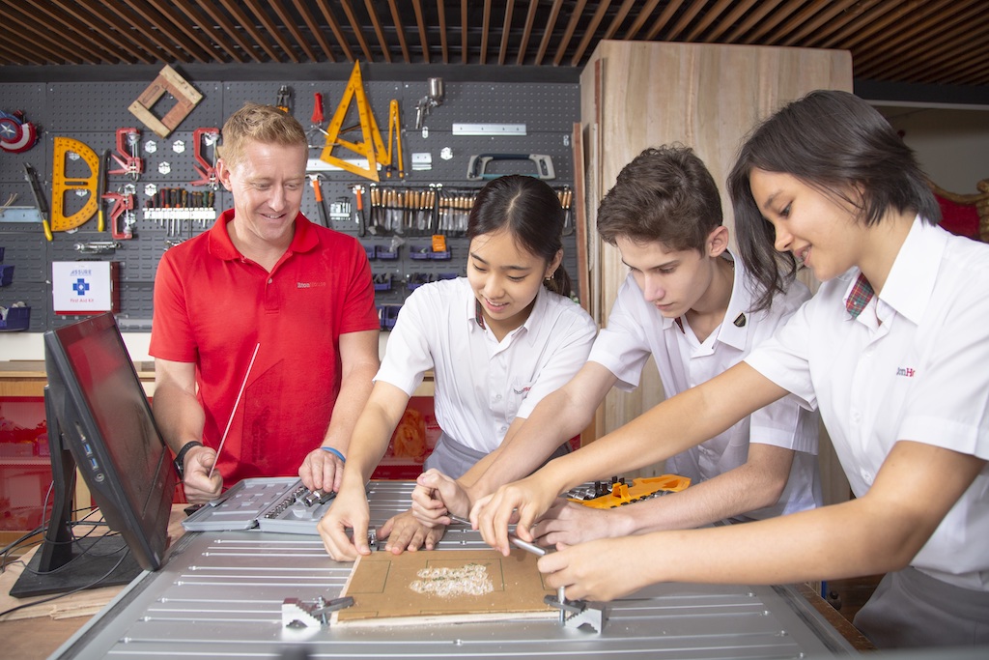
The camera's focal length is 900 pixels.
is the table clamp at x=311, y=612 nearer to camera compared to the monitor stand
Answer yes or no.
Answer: Yes
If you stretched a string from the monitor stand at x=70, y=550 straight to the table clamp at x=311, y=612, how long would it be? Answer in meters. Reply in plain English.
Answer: It comes to 0.53 metres.
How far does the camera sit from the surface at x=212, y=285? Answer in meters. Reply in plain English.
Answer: The surface at x=212, y=285 sits about 1.97 metres away.
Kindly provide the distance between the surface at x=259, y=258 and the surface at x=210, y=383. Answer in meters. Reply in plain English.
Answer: Roughly 0.30 metres.
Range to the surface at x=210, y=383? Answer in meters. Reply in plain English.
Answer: It's 2.01 metres away.
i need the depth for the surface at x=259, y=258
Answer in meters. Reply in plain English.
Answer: 2.02 metres or so.
